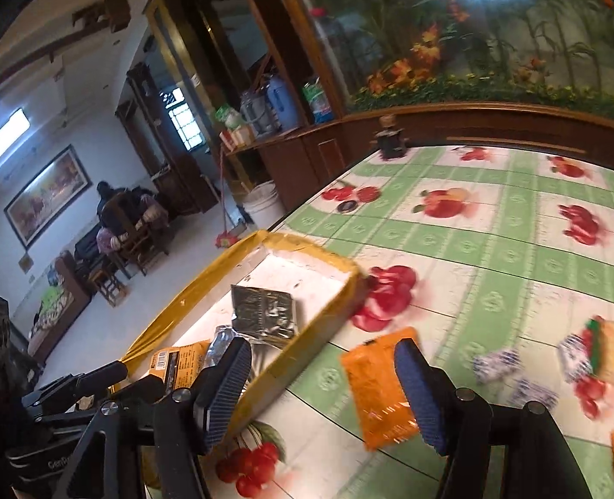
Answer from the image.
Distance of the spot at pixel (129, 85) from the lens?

Roughly 2.578 meters

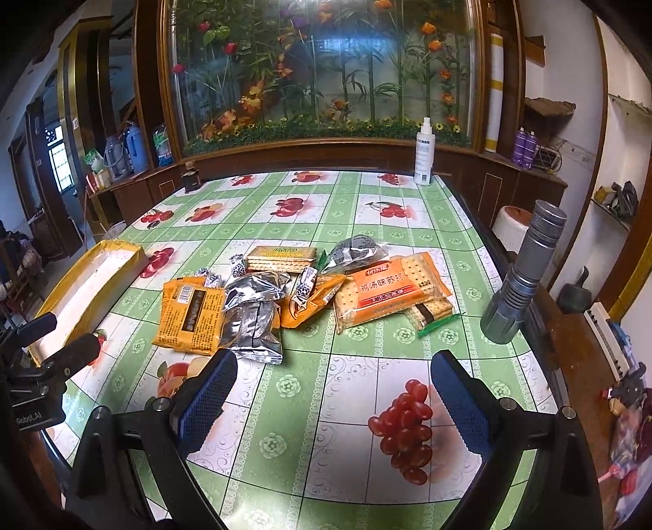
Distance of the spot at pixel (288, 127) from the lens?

Roughly 1.195 meters

